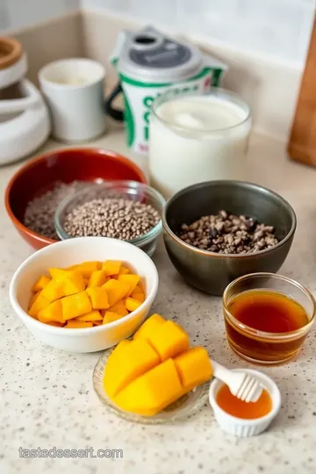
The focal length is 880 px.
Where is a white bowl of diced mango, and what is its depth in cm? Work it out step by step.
Location: (85, 293)
Endpoints: (11, 304), (157, 281)
Span in pixels = √((157 − 11)² + (304 − 281)²) = 148 px
True span ≈ 13.4 cm
Distance = focal length × true span / span in pixels = 880 × 13.4 / 148 = 79.7 cm
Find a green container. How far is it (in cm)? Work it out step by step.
Location: (155, 77)
Endpoints: (113, 118), (192, 45)
Span in pixels = √((192 − 113)² + (118 − 45)²) = 108 px
True span ≈ 12.2 cm
Distance = focal length × true span / span in pixels = 880 × 12.2 / 108 = 99.4 cm
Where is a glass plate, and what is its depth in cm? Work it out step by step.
Location: (161, 417)
Endpoints: (93, 386), (197, 411)
Span in pixels = √((197 − 93)² + (411 − 386)²) = 107 px
True span ≈ 9.1 cm
Distance = focal length × true span / span in pixels = 880 × 9.1 / 107 = 74.8 cm
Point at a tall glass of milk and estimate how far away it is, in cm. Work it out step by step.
Location: (197, 139)
Endpoints: (149, 170), (247, 105)
Span in pixels = √((247 − 149)² + (170 − 105)²) = 118 px
True span ≈ 12.3 cm
Distance = focal length × true span / span in pixels = 880 × 12.3 / 118 = 91.7 cm
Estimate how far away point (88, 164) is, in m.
1.012
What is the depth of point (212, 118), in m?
0.944
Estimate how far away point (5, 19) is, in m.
1.099
